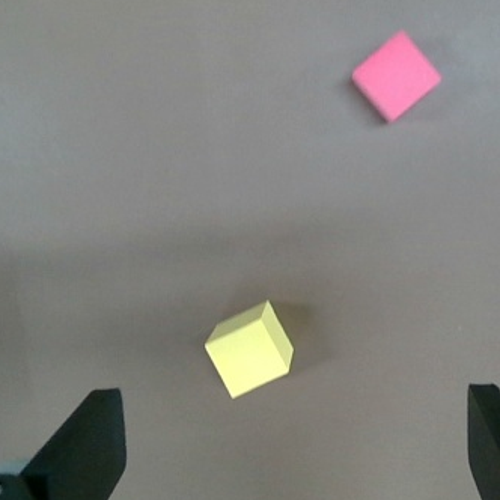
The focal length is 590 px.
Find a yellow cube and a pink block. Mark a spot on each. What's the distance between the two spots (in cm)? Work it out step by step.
Yellow cube: pixel (249, 348), depth ≈ 56.0 cm
Pink block: pixel (396, 76), depth ≈ 53.5 cm
Offset in the image plane ≈ 29.3 cm
Depth offset = 56.0 - 53.5 = 2.5 cm
Total distance = sqrt(offset in the image plane^2 + depth offset^2) = sqrt(29.3^2 + 2.5^2) = 29.4 cm
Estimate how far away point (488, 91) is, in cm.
58.9
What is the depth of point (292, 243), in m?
0.611
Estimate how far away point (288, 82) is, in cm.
59.6
